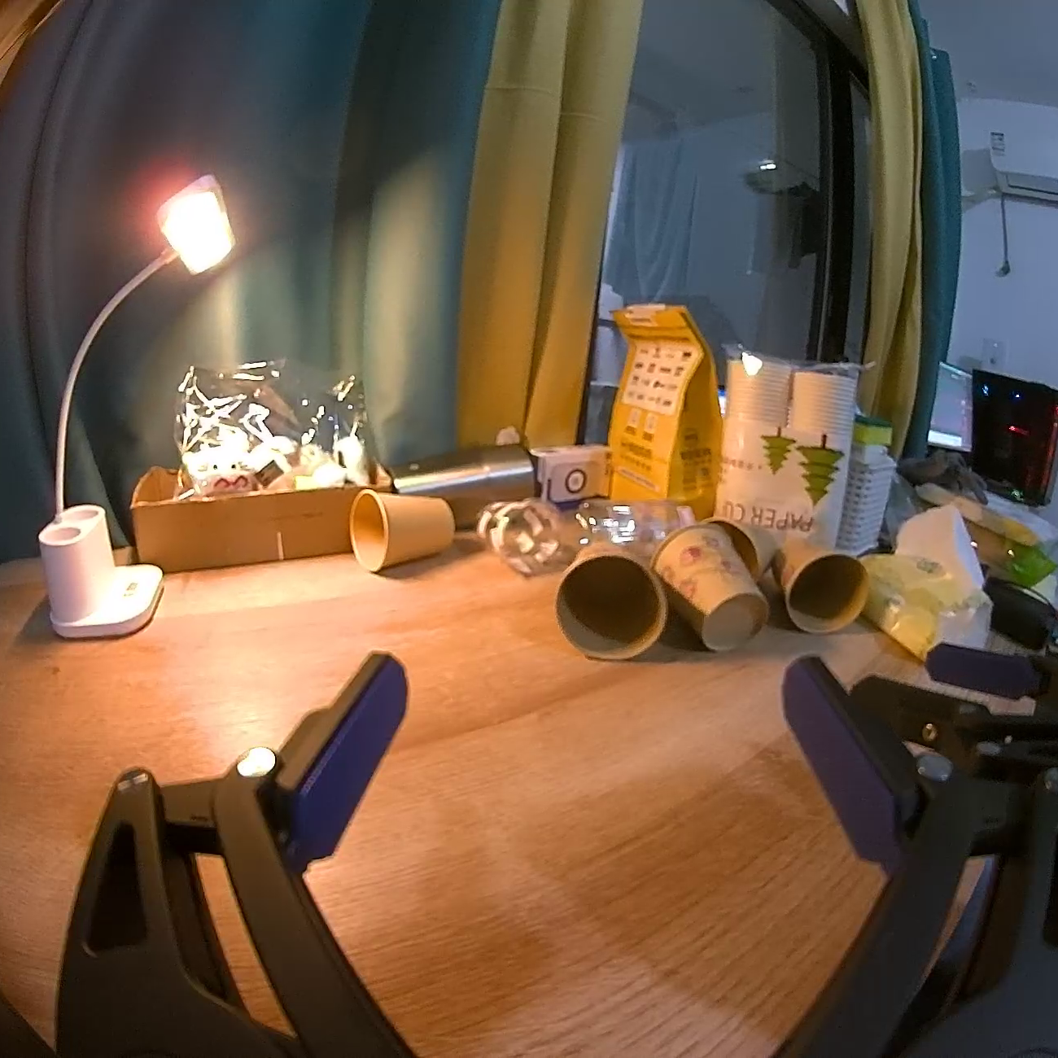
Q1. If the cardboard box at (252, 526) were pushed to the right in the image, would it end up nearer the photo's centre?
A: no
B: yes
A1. B: yes

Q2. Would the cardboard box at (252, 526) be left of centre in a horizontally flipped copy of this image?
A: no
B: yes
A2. A: no

